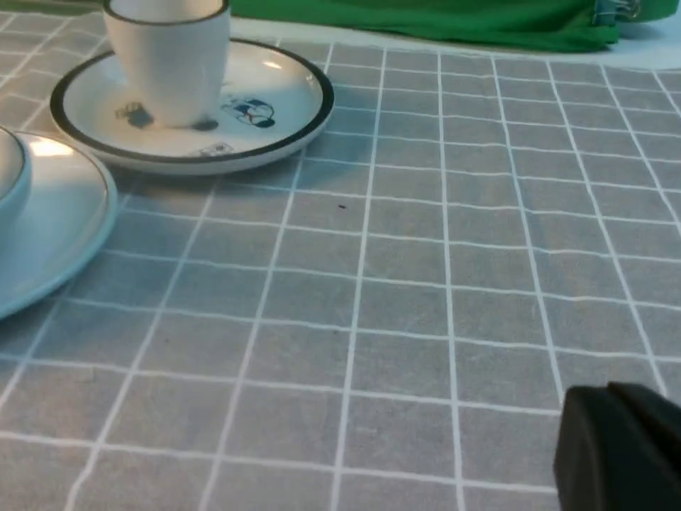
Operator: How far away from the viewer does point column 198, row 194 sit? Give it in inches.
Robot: 15.1
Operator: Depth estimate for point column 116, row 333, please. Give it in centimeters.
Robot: 29.7
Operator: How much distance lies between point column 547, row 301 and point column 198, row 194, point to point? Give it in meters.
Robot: 0.206
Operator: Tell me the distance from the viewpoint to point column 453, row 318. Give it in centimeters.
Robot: 31.1
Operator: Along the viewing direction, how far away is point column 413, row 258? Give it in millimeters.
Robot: 344
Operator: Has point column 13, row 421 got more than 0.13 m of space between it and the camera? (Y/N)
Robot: Y
